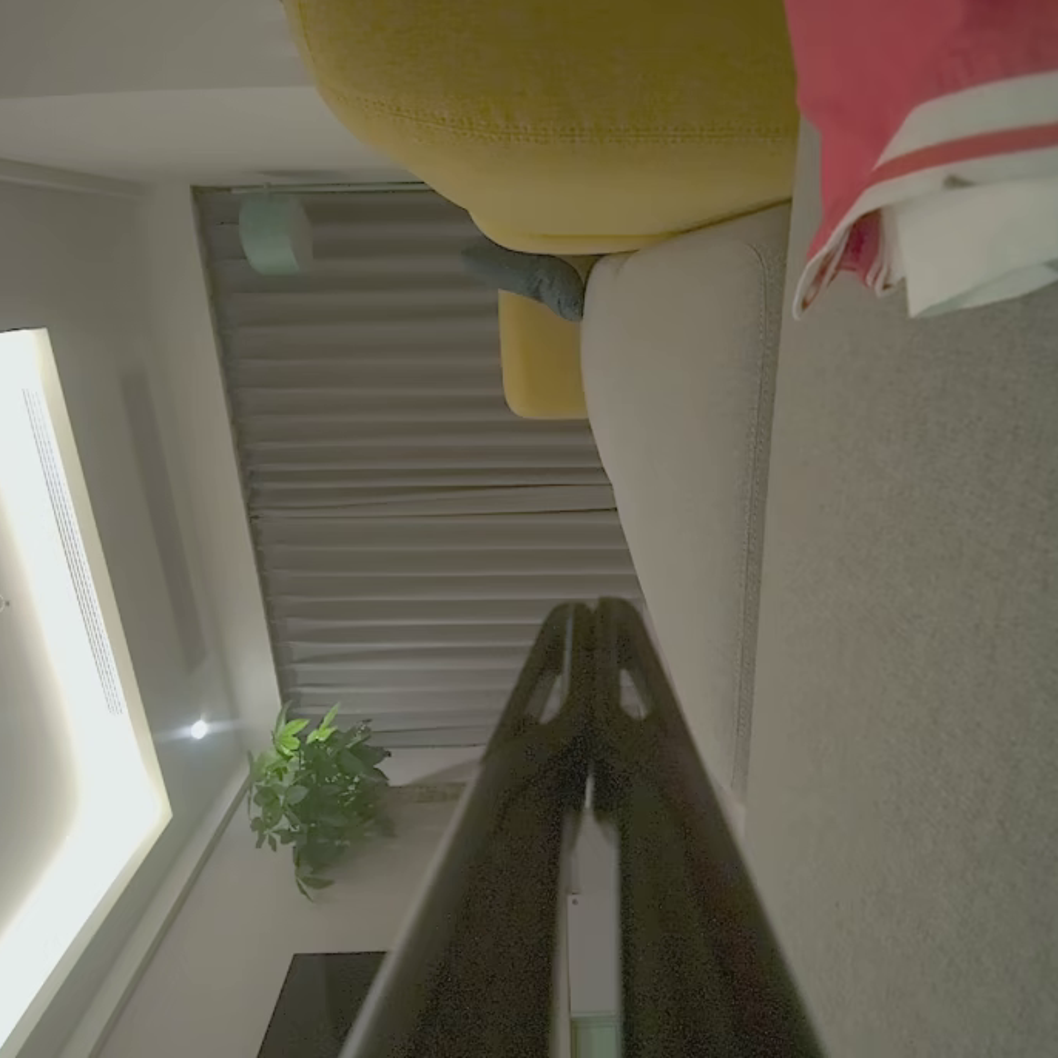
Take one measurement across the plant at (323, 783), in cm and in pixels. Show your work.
Physical span ~ 71.2 cm
Edges: (258, 838), (371, 744)
Apparent span = sqrt((371 - 258)**2 + (838 - 744)**2) = 147 px
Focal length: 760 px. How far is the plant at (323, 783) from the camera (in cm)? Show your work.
Depth = focal length * physical span / apparent span = 760 * 71.2 / 147 = 368.1 cm
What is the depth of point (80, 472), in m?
2.96
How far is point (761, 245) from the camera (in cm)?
60.0
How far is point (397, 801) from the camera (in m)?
3.88
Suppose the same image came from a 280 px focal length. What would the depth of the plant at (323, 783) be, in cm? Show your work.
Depth = focal length * physical span / apparent span = 280 * 71.2 / 147 = 135.6 cm
